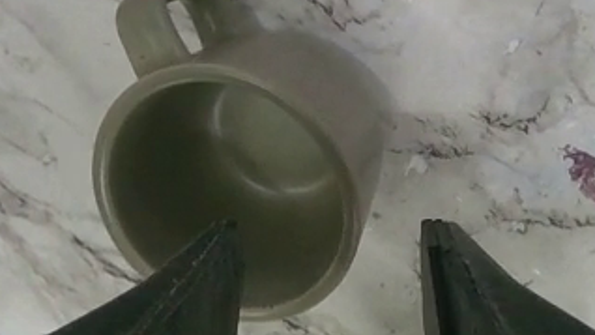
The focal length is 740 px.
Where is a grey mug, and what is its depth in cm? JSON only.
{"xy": [255, 128], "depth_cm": 21.4}
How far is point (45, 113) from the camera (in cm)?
23.7
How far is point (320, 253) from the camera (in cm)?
18.4
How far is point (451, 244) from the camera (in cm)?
12.8
